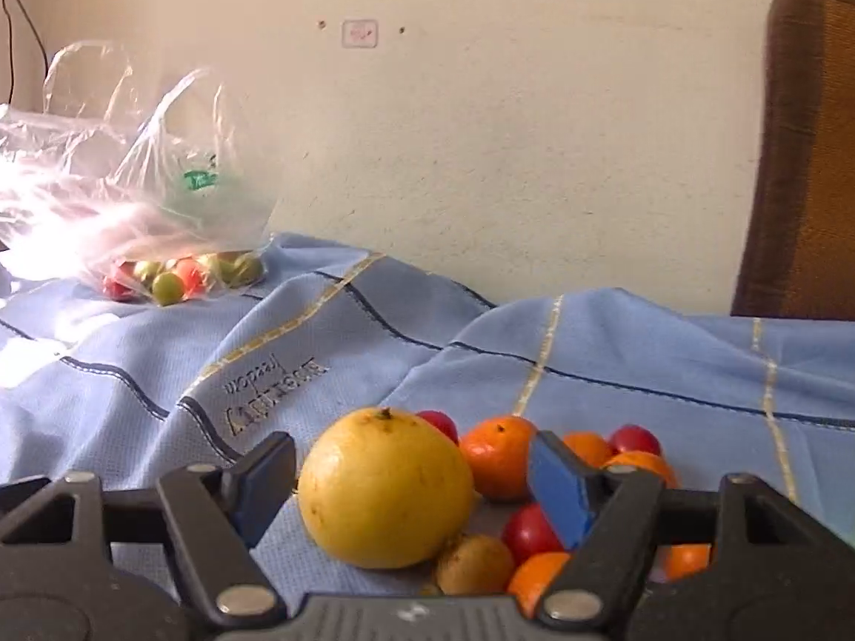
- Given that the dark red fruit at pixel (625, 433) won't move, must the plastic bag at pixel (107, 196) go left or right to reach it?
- right
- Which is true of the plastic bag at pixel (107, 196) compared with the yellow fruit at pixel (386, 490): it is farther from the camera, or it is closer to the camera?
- farther
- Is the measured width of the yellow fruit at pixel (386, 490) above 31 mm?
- yes
